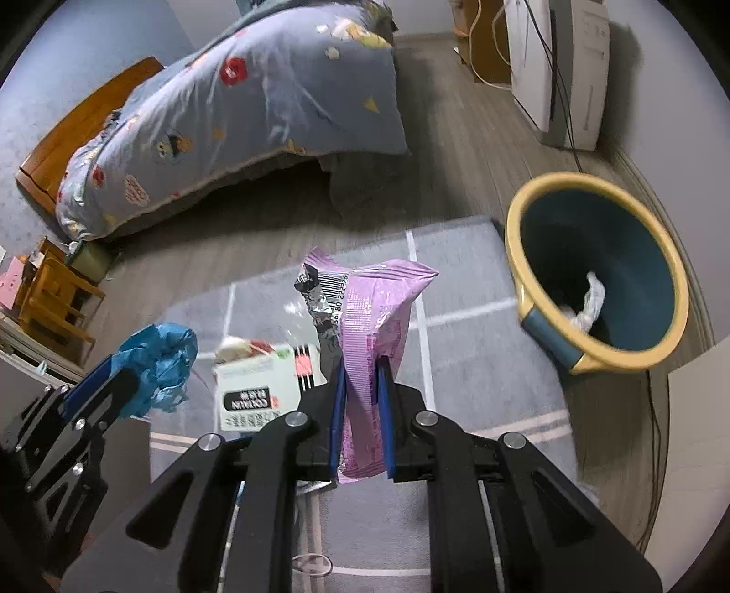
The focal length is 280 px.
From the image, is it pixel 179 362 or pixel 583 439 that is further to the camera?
pixel 583 439

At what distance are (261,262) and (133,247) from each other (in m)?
1.00

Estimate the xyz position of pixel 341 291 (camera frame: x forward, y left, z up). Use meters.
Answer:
(0.121, 0.008, 0.003)

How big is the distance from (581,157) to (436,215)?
1.974 ft

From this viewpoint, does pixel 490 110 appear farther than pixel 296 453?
Yes

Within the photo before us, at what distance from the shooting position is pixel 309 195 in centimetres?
80.3

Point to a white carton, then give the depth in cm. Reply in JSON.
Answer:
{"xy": [256, 388], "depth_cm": 23.3}

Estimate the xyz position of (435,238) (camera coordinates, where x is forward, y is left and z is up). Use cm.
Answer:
(31.3, -8.6, 7.0)

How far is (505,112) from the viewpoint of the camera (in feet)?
2.67

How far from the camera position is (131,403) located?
11.3 cm

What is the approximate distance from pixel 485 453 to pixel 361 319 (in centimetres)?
6.7

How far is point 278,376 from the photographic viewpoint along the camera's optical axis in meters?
0.23

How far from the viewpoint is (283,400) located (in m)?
0.23

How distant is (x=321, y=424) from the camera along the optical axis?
0.08 m

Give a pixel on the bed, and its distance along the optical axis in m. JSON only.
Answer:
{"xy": [256, 105], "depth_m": 0.488}

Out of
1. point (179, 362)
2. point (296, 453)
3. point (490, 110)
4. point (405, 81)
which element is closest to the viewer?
point (296, 453)

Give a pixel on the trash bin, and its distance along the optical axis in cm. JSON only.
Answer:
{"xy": [515, 237], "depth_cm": 24.8}

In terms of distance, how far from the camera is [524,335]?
23.0 centimetres

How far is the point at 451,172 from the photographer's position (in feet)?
2.29

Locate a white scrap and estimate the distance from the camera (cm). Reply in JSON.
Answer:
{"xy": [591, 300], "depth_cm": 31.7}

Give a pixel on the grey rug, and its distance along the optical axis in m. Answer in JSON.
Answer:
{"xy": [470, 346], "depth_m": 0.245}

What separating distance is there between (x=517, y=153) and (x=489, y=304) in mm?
707

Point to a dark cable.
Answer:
(657, 433)
